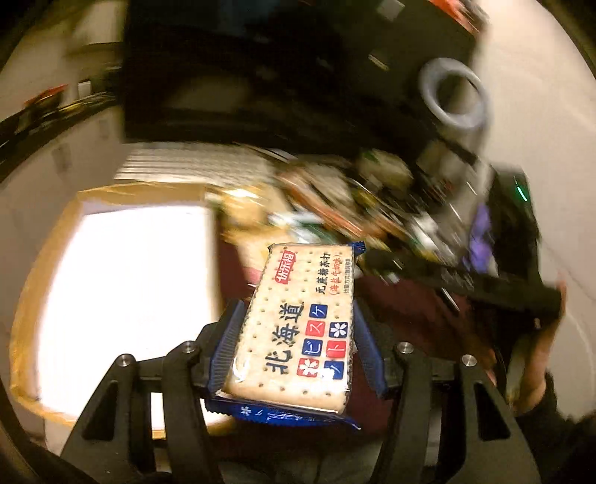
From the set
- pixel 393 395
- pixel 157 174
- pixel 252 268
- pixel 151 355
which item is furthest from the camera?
pixel 157 174

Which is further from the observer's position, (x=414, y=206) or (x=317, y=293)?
(x=414, y=206)

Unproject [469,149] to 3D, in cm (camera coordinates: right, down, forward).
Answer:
(35.6, -20.0, 33.7)

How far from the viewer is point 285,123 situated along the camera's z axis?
0.400 m

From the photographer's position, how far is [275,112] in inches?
14.91

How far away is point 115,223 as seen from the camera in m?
0.253

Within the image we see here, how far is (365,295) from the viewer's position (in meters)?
0.266

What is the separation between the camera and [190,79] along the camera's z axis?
0.293 metres

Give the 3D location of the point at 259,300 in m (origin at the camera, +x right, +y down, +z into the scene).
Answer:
(-0.018, 0.026, 0.110)

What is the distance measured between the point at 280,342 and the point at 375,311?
0.623 ft

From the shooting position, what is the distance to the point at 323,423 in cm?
7.4

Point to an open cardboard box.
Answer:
[48, 261]

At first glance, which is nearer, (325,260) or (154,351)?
(325,260)

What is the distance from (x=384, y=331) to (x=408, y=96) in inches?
18.80

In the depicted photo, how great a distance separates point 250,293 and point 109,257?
187 millimetres

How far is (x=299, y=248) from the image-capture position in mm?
134

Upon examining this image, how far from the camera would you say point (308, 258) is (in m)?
0.128

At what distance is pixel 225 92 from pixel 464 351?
1.825 feet

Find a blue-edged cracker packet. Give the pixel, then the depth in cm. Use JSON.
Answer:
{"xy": [298, 328], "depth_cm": 9.8}
